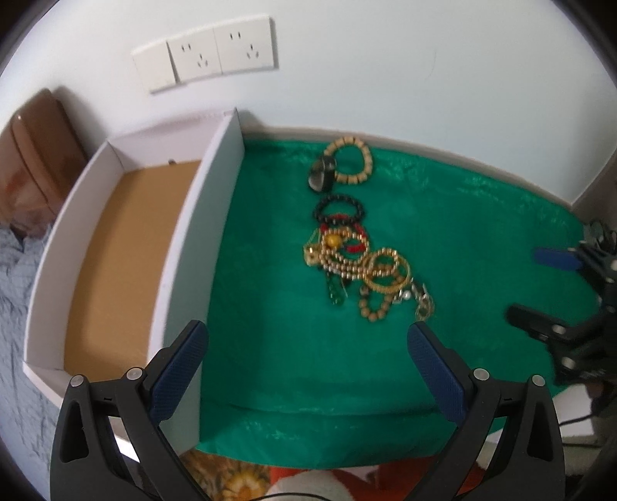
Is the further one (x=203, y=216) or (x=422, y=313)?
(x=422, y=313)

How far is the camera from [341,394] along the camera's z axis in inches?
9.70

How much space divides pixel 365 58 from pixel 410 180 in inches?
9.07

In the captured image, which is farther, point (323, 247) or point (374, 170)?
point (374, 170)

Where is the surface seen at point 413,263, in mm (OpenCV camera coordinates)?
(157, 11, 325)

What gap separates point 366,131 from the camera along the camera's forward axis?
0.38m

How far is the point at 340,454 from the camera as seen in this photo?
0.21 m

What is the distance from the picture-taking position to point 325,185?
0.35 meters

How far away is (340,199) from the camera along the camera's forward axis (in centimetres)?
37.0

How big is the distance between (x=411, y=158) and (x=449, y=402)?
419 millimetres

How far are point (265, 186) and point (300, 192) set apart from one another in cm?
6.1

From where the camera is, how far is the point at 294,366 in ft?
0.86

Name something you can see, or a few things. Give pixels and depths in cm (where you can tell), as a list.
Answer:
- brown bag [31, 154]
- brown floor [127, 247]: 32.4 cm
- wooden bead bracelet [351, 162]
- green cloth [270, 308]: 29.3 cm
- black bead bracelet [339, 210]

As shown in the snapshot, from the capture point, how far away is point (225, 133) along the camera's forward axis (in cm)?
30.8

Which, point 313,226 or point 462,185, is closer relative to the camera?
point 313,226

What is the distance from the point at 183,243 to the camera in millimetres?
220

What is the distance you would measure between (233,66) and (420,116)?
32.5 cm

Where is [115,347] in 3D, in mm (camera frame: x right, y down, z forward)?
(-285, 137, 250)
